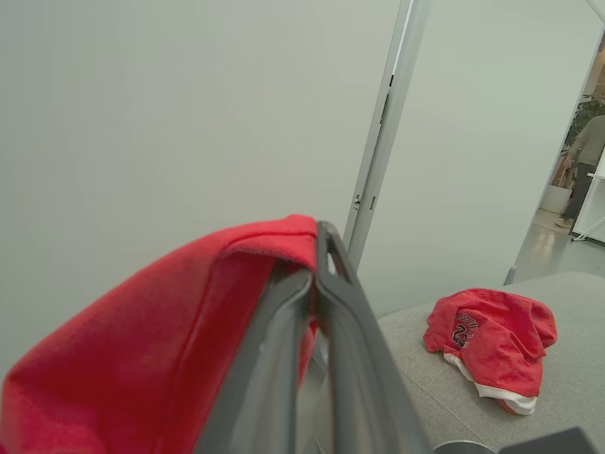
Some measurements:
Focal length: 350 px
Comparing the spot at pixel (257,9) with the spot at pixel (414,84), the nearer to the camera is the spot at pixel (257,9).
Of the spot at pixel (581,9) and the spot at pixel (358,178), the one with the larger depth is the spot at pixel (581,9).
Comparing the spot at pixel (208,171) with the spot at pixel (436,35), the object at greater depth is the spot at pixel (436,35).
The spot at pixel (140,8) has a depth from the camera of 17.2 in.
